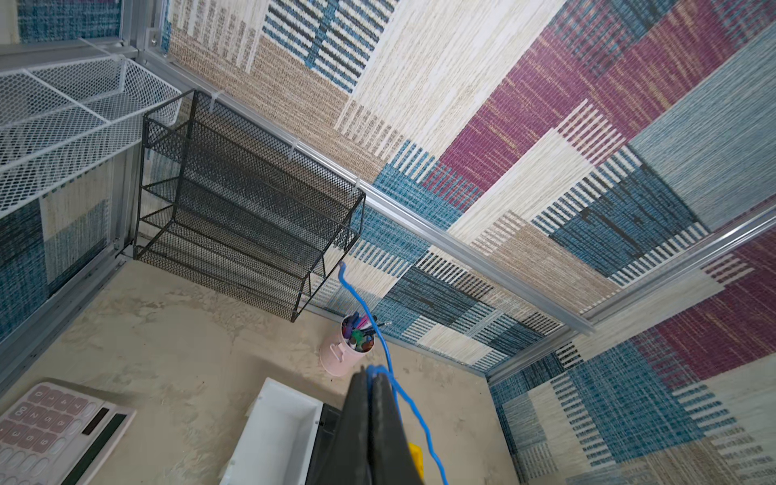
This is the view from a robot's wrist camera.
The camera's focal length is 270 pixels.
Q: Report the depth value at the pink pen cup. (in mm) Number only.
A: 631
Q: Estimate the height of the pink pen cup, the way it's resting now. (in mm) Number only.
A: 104
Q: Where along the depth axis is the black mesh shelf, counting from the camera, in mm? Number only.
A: 593
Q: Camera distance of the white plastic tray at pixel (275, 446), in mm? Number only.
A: 509
